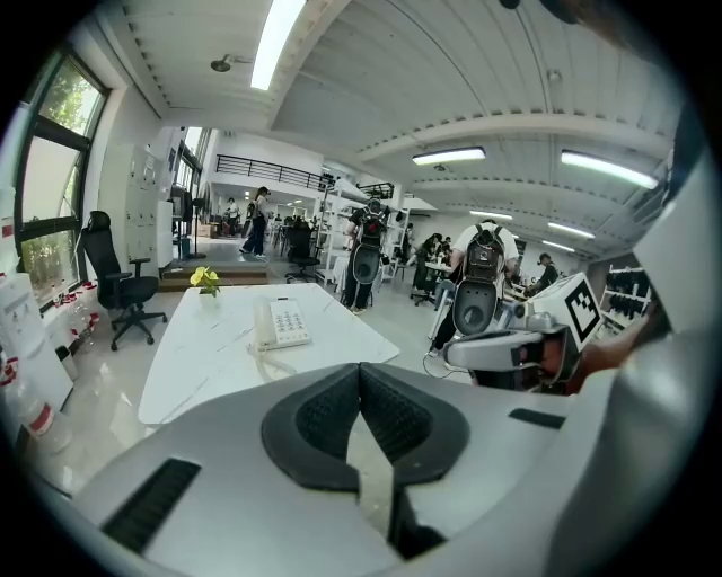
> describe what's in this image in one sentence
A wide fisheye view past a gripper shows a bright workshop or office with a white table holding a corded phone and a yellow-flowered plant, an office chair by the windows, and several people in the background, some wearing backpack-like gear.
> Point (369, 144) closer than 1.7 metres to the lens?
nope
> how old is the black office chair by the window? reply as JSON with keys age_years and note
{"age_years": null, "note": "can't tell the chair's age from a photo"}
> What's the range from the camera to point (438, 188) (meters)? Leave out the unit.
3.91
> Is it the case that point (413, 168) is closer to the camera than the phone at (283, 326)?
nope
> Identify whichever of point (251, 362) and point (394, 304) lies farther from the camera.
point (394, 304)
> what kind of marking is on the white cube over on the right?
It has a black and white square fiducial-style marker on it.
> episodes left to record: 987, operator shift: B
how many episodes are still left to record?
There are 987 episodes left to record.
